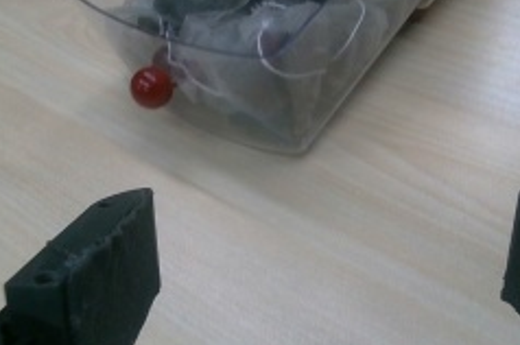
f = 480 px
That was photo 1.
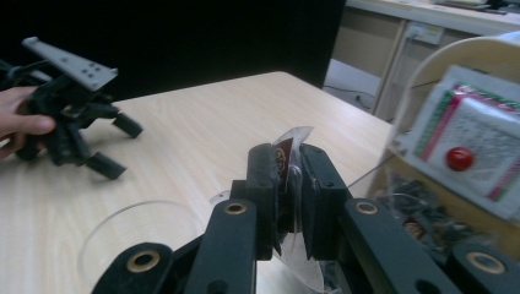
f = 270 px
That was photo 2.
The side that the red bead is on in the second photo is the right.
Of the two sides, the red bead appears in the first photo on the left.
